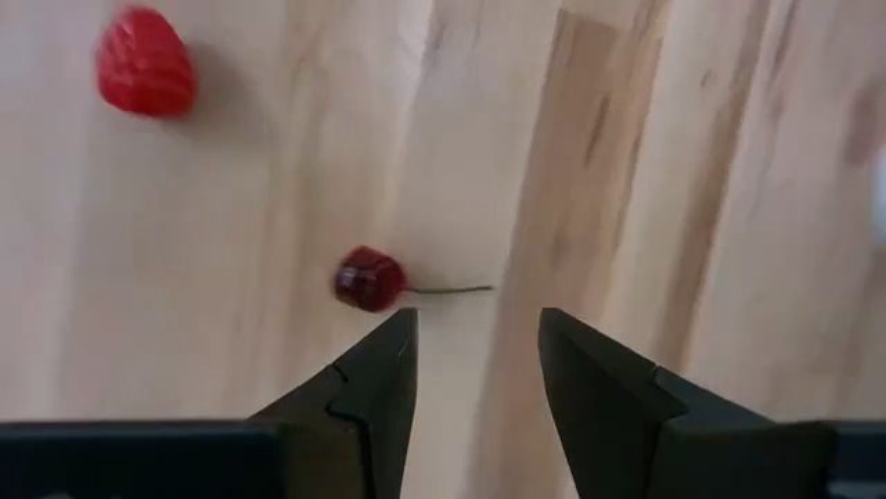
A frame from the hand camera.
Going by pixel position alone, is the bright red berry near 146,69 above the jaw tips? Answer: Yes
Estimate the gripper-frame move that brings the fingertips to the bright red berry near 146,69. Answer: 0.087 m left; 0.061 m up; 0.025 m forward
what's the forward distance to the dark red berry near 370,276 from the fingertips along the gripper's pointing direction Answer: About 0.027 m
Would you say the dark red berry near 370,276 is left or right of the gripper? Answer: Left
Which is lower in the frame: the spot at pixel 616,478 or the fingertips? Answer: The spot at pixel 616,478
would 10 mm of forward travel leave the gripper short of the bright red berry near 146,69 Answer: Yes
